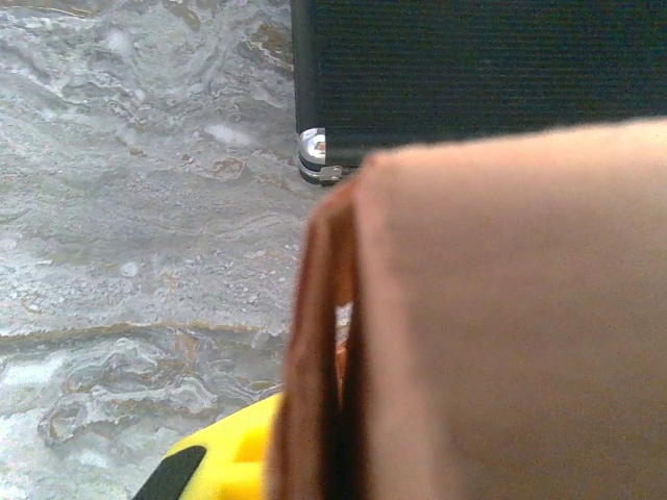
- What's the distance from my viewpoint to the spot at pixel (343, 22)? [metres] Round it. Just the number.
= 0.25
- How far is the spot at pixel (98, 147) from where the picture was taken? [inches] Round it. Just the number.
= 11
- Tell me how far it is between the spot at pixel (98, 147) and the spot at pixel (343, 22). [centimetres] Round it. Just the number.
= 19
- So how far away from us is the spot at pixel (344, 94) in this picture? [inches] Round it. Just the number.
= 9
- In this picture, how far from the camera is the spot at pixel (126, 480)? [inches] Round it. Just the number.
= 9
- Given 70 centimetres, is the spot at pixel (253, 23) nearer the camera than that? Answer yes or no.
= yes
